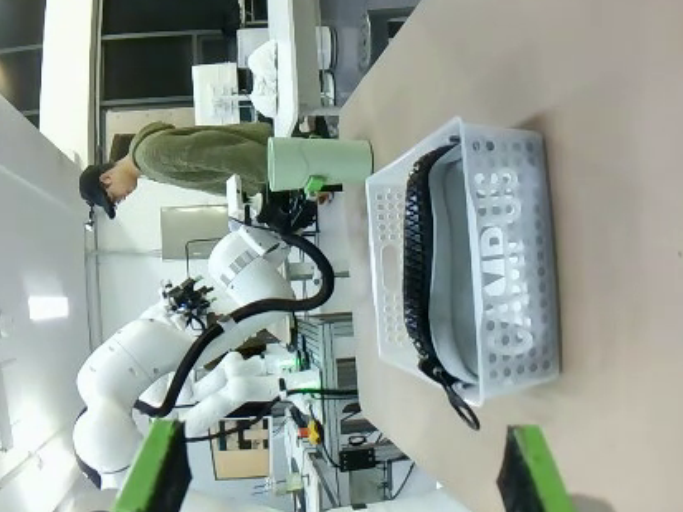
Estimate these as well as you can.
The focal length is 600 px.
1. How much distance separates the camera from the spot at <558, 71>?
16.2in
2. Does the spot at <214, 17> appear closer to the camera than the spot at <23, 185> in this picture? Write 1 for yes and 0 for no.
0
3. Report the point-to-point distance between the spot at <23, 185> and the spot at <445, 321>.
165.5in
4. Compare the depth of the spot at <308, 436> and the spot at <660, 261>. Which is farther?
The spot at <308, 436>
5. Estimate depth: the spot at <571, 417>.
16.7in
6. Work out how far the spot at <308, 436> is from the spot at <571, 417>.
87.7in
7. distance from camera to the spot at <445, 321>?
18.0in
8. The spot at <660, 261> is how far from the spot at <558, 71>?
6.6in
